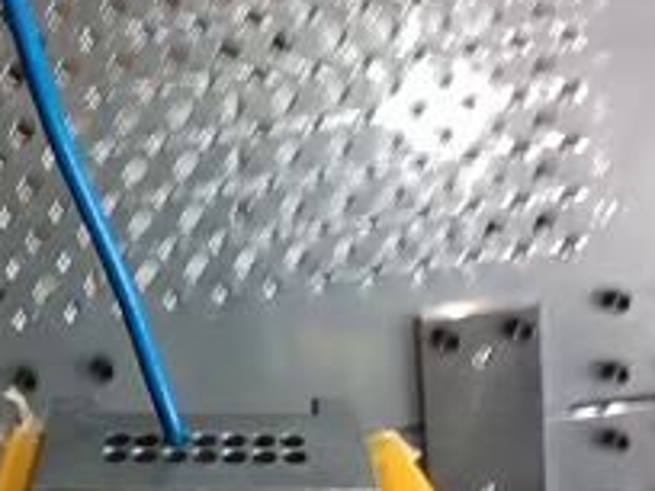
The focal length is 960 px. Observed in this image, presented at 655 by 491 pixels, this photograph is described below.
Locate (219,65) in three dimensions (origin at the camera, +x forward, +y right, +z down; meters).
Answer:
(0.366, -0.040, -0.067)

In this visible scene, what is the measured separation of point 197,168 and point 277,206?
35 millimetres

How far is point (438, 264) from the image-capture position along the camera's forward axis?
0.40 m

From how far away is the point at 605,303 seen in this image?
1.368 ft

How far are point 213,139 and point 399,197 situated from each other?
0.254 ft

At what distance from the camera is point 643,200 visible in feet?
1.35

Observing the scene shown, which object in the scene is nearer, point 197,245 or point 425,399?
point 197,245

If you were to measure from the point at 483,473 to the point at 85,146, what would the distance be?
21.3 cm

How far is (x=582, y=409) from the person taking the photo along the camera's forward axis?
0.42 m

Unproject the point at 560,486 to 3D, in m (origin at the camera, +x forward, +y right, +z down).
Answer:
(0.427, 0.099, 0.104)

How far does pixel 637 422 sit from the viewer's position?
429 mm

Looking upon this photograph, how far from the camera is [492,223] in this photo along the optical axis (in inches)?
15.78

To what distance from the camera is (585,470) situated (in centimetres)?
42.9

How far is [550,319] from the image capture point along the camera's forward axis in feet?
1.36

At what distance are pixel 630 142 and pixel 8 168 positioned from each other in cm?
24.3

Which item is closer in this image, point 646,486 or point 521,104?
point 521,104

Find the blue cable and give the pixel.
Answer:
[72,174]

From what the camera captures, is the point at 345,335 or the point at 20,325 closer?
the point at 20,325
